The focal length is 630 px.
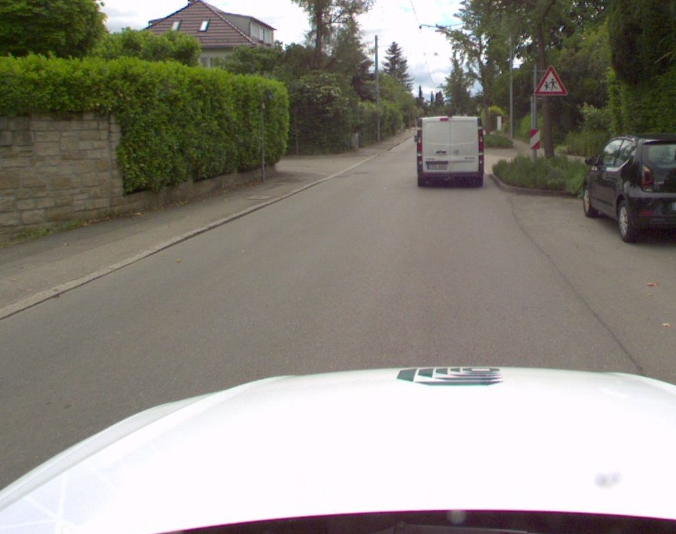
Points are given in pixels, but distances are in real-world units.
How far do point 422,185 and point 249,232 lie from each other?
7446 mm

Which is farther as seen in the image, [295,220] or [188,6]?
[188,6]

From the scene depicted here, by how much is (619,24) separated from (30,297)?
1580 centimetres

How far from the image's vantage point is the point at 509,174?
50.6 feet

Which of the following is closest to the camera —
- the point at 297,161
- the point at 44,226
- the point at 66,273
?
the point at 66,273

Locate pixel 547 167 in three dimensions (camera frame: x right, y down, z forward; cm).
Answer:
(507, -229, 1441)

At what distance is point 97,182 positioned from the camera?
11.8 m

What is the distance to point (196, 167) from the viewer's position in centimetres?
1549

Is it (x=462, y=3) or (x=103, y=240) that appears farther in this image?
(x=462, y=3)

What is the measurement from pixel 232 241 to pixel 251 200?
18.0ft

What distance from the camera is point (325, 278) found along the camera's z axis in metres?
6.94

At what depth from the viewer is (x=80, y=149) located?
37.4 feet

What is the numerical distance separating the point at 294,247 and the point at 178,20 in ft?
139

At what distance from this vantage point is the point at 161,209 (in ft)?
44.8

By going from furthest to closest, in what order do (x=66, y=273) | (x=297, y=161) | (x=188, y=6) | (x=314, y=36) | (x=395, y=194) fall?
(x=188, y=6)
(x=314, y=36)
(x=297, y=161)
(x=395, y=194)
(x=66, y=273)

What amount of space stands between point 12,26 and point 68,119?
6.31ft

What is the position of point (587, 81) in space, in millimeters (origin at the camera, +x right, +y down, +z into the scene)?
(14912, -10673, 34432)

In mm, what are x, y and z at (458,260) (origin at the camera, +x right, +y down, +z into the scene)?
(1434, -75, 7340)

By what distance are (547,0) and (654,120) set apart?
5.10 m

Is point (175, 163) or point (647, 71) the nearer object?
point (175, 163)

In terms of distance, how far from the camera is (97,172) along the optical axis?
11.8 metres

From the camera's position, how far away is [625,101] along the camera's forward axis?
58.3 feet

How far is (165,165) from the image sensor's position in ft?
44.2
